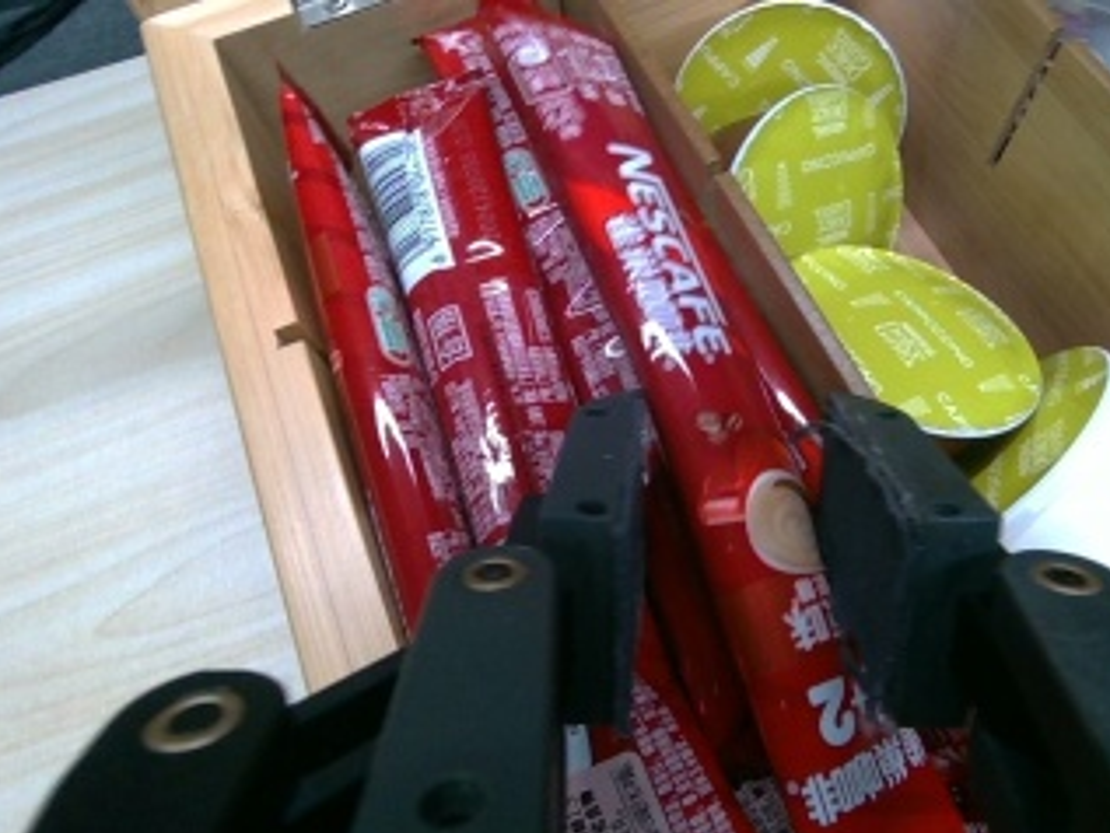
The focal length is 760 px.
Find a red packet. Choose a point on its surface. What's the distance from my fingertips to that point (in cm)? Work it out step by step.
Where the fingertips would meet: pixel (737, 463), depth ≈ 11.2 cm
Red packet: pixel (372, 344), depth ≈ 10.8 cm
Forward = object depth - fingertip depth = 10.8 - 11.2 = -0.4 cm
Right of the fingertips ≈ -5.2 cm
Down from the fingertips ≈ -1.7 cm
Straight-line distance = sqrt(forward^2 + right^2 + down^2) = sqrt((-0.4)^2 + (-5.2)^2 + (-1.7)^2) = 5.5 cm
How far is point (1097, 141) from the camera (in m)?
0.13
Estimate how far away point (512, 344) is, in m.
0.11
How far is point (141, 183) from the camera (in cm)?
22.1
